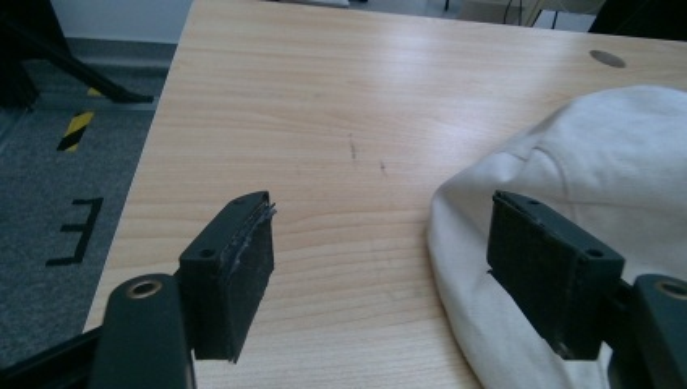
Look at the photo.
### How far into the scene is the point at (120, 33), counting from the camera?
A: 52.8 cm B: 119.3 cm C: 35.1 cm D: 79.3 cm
B

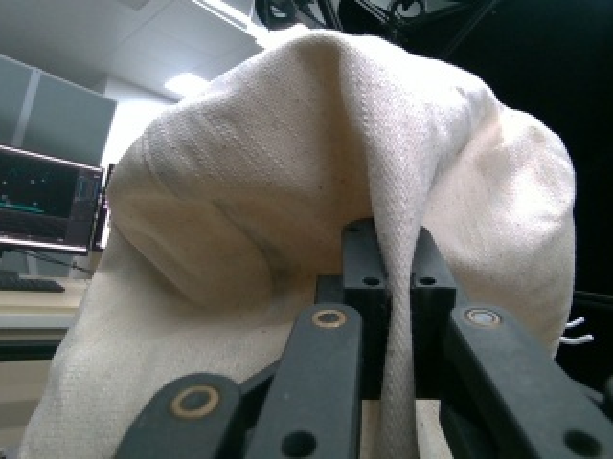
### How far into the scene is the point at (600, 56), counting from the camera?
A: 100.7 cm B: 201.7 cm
A

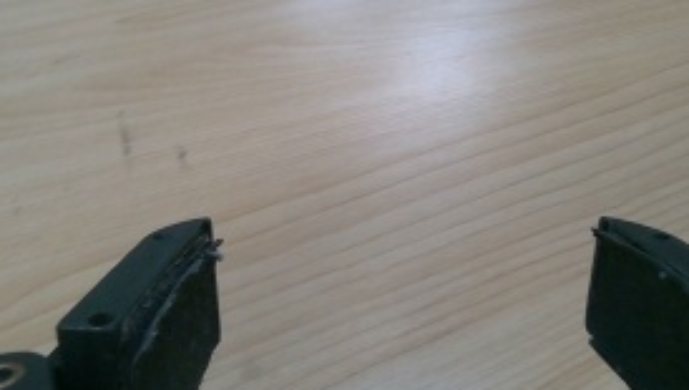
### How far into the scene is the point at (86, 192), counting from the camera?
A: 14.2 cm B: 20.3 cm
B

